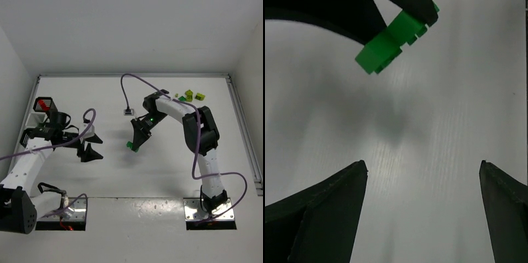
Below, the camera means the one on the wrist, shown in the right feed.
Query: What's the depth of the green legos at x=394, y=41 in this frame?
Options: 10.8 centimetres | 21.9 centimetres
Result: 21.9 centimetres
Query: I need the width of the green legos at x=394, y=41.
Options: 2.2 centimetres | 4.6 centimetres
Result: 2.2 centimetres
